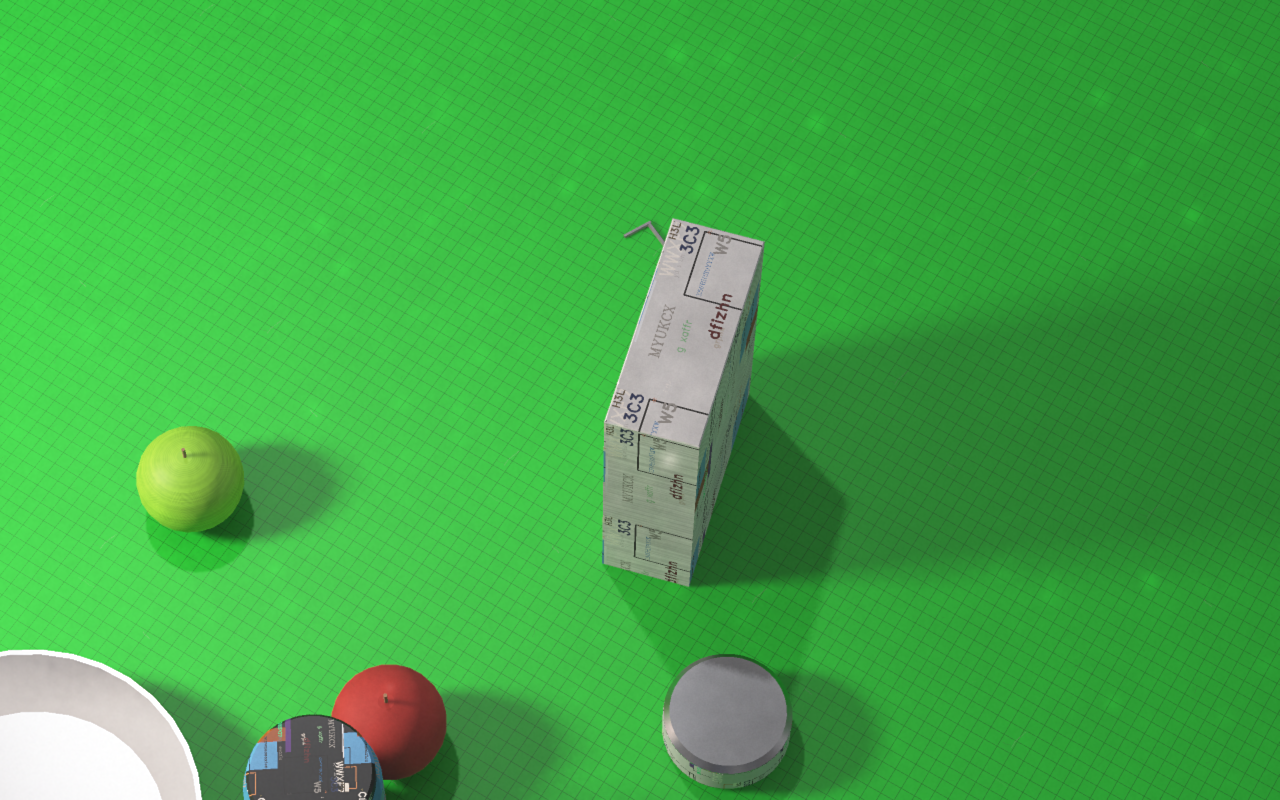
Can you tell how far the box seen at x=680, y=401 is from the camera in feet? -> roughly 6.2 ft
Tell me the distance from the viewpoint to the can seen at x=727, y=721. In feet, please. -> roughly 6.5 ft
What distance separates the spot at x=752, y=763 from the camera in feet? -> roughly 6.5 ft
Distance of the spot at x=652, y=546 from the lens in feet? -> roughly 6.7 ft
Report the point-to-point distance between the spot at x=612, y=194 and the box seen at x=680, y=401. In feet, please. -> roughly 1.2 ft
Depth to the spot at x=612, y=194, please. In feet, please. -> roughly 7.3 ft
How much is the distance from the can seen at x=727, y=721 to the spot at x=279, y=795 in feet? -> roughly 1.0 ft
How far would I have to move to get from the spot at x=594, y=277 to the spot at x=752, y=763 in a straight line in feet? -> roughly 1.3 ft
